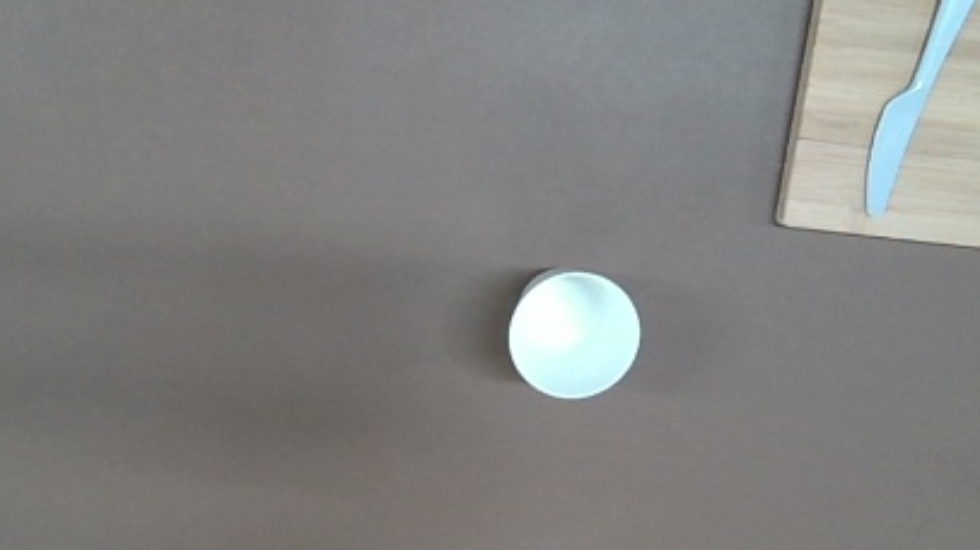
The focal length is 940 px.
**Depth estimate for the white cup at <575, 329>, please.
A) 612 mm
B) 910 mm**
A) 612 mm

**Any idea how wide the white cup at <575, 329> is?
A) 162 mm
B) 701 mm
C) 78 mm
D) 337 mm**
C) 78 mm

